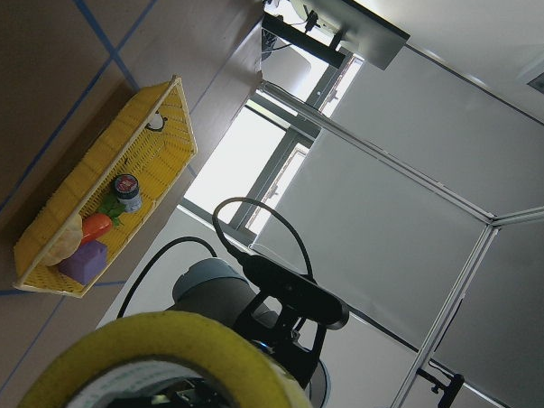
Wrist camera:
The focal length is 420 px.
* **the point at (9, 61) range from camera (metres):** 0.427
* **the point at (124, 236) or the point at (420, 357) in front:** point at (124, 236)
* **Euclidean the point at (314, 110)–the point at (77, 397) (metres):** 1.316
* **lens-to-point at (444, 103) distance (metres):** 2.768
